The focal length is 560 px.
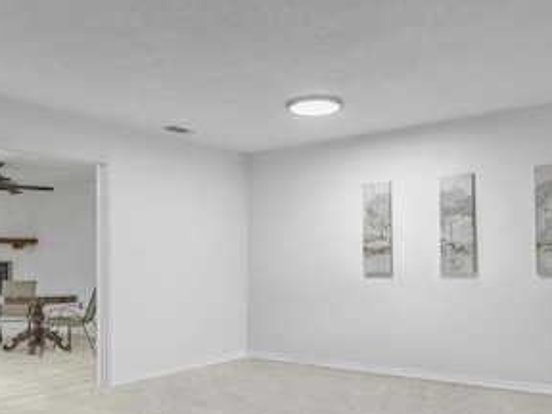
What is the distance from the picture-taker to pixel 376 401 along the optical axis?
175 inches

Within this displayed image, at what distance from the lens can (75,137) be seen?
5.06 meters

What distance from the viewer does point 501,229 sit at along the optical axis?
504cm

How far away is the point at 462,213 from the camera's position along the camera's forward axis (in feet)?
17.2

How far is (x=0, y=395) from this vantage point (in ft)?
15.4

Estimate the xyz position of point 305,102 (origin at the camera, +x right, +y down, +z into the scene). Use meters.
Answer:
(0.23, -0.81, 4.62)

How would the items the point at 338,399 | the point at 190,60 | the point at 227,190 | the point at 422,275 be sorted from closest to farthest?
the point at 190,60 → the point at 338,399 → the point at 422,275 → the point at 227,190

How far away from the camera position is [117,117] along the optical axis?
520 centimetres

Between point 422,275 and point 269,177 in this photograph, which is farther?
point 269,177

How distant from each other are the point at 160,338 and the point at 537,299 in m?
3.57

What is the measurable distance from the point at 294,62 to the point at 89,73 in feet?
4.68

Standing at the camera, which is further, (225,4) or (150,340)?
(150,340)

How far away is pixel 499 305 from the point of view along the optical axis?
497 centimetres

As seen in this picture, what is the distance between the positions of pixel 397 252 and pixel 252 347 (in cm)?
222

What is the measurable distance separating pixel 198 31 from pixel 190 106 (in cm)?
152

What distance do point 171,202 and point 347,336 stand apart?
2341mm

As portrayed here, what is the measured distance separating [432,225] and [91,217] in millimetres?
5720

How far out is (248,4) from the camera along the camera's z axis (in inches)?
118

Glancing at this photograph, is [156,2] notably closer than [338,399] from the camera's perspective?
Yes

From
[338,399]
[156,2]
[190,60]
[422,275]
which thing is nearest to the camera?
[156,2]

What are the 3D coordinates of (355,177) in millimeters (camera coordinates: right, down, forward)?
(832, -288, 6003)

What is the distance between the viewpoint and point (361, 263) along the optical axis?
19.2ft

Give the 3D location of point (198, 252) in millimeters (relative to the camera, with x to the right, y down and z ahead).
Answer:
(-866, 519, 6191)
